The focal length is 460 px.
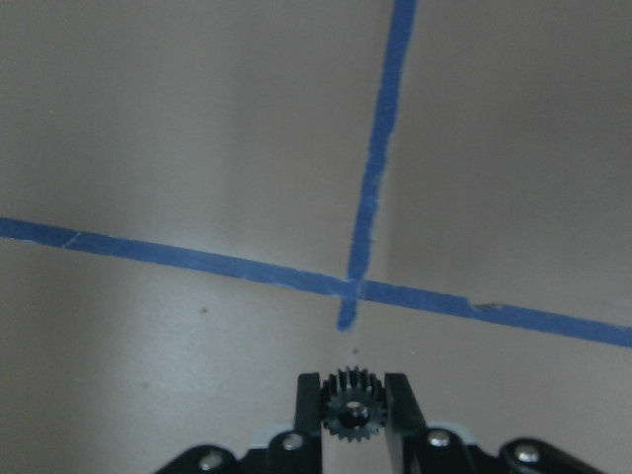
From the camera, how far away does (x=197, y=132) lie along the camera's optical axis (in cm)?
21.4

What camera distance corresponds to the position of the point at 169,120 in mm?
214

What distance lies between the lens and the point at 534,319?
22.0 centimetres

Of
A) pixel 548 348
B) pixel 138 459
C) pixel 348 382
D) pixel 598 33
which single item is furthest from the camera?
pixel 138 459

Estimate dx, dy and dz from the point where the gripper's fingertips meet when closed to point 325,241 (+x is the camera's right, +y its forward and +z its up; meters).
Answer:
(-0.008, 0.059, 0.056)

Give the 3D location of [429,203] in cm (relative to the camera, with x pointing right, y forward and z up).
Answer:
(5.2, 21.4, 1.5)

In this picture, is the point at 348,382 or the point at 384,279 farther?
the point at 384,279

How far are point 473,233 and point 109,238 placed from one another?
17.5cm

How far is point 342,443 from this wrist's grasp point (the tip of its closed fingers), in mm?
89

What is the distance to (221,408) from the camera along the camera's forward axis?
0.771ft

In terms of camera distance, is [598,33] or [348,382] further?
[598,33]

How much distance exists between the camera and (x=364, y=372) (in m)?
0.15

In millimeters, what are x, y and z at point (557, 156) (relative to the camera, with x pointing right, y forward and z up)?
(108, 207, 36)

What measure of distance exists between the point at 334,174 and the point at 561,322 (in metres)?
0.13

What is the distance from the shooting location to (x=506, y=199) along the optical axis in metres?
0.21

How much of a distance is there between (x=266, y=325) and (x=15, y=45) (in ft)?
0.58

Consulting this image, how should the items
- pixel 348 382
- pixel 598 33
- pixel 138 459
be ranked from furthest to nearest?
pixel 138 459 > pixel 598 33 > pixel 348 382

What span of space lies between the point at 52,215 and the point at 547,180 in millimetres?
235

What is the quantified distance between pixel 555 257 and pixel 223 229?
0.16m

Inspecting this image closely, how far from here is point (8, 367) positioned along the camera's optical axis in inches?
9.37

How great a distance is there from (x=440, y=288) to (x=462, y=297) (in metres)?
0.01

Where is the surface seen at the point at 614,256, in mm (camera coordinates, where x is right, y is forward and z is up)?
(138, 213, -9)

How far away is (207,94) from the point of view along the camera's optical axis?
21.1 centimetres

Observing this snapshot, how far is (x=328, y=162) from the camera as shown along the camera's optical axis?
213mm

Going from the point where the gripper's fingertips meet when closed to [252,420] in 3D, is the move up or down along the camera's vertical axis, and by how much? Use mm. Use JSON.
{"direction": "down", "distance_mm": 36}

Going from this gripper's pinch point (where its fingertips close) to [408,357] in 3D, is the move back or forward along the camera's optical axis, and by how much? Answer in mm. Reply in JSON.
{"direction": "forward", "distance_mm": 66}

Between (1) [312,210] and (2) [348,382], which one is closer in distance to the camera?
(2) [348,382]
